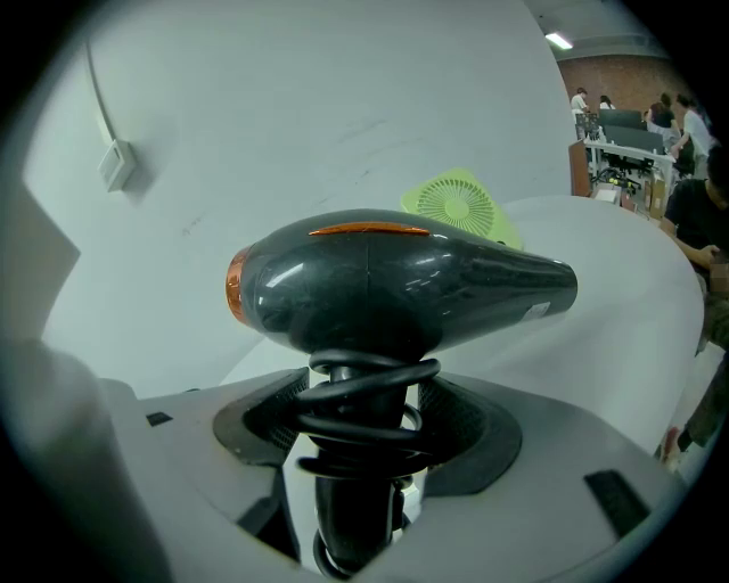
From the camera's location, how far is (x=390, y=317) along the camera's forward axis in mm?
75

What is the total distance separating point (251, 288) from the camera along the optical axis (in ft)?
0.282

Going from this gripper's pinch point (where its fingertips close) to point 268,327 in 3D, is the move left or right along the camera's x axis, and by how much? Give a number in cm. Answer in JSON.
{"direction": "left", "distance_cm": 4.6}

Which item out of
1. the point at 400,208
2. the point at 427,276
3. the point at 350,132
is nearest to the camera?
the point at 427,276

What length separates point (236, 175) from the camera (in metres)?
0.251

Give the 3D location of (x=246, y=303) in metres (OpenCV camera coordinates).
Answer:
(-0.070, 0.008, 0.090)

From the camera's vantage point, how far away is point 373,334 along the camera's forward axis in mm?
79

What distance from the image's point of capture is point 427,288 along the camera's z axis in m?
0.072

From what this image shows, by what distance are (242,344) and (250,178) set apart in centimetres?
41.4

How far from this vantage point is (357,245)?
2.91 inches

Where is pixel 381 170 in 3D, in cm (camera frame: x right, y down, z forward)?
(3.5, -25.8, 32.4)

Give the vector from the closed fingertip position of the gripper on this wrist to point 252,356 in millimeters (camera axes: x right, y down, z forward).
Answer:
(-279, 117, 271)

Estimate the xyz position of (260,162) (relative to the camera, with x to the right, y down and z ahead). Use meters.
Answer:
(-0.200, -0.246, 0.255)

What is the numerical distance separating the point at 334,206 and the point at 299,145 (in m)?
0.143

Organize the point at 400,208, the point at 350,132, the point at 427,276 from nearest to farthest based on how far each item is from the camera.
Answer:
the point at 427,276 < the point at 350,132 < the point at 400,208

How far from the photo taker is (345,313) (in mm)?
75

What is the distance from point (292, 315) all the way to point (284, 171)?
1.104 feet

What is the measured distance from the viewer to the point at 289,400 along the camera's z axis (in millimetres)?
82

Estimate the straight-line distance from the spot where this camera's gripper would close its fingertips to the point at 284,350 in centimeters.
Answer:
28.6

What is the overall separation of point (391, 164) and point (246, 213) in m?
0.320

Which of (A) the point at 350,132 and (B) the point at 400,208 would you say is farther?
(B) the point at 400,208

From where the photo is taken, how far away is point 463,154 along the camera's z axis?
34.6cm

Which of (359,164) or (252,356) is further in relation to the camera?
(252,356)

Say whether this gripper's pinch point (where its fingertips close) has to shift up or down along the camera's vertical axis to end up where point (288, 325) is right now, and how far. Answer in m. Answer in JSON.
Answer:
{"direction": "up", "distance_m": 0.035}

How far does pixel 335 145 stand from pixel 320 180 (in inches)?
3.10

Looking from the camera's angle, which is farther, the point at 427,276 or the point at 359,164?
the point at 359,164

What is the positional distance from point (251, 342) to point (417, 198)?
1.680 ft
